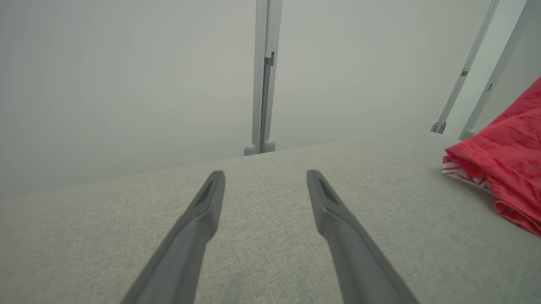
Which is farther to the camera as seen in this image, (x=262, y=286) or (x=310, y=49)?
(x=310, y=49)

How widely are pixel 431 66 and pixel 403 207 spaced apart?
925mm

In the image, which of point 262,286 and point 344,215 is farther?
point 262,286

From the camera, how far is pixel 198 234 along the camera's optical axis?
0.07 m

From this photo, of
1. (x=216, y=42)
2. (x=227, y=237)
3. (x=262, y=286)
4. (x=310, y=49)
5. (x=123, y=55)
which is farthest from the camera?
(x=310, y=49)

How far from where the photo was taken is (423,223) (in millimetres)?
220

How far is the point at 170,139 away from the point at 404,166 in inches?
20.92

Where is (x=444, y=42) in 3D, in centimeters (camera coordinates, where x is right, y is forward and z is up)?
(71.3, 80.9, 48.6)

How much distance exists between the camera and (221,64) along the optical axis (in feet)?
1.68

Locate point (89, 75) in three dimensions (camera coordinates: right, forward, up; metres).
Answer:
(-0.372, 0.409, 0.177)

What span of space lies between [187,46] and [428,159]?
55.2cm

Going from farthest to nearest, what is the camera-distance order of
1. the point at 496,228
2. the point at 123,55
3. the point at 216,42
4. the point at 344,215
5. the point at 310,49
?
the point at 310,49
the point at 216,42
the point at 123,55
the point at 496,228
the point at 344,215

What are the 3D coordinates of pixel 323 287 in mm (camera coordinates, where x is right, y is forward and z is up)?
(40, 154, -96)

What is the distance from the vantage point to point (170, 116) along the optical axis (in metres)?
0.52

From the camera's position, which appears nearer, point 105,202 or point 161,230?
point 161,230

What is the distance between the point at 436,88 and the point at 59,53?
1.31 m

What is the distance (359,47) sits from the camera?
2.156ft

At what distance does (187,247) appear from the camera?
66mm

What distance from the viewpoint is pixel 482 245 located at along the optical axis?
0.20m

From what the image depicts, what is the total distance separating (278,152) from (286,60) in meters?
0.35

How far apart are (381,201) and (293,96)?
47.5 centimetres

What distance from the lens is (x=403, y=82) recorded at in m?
0.82

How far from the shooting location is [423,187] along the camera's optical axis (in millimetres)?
285
